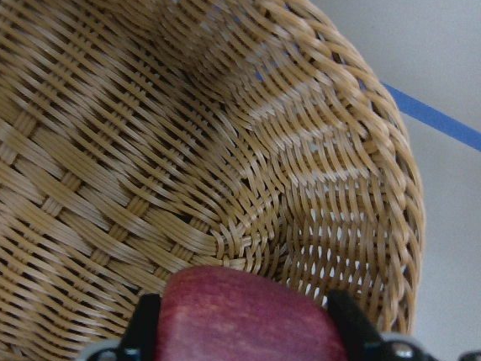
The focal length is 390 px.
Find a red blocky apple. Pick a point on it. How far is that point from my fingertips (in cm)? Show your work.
Where the fingertips would meet: pixel (242, 310), depth ≈ 16.0 cm
Red blocky apple: pixel (229, 320), depth ≈ 13.1 cm
Ahead = object depth - fingertip depth = 13.1 - 16.0 = -2.9 cm
Right of the fingertips ≈ -0.6 cm
Down from the fingertips ≈ -0.7 cm
Straight-line distance = sqrt(ahead^2 + right^2 + down^2) = sqrt((-2.9)^2 + (-0.6)^2 + (-0.7)^2) = 3.0 cm
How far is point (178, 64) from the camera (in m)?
0.20
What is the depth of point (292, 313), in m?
0.14
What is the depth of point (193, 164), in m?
0.21
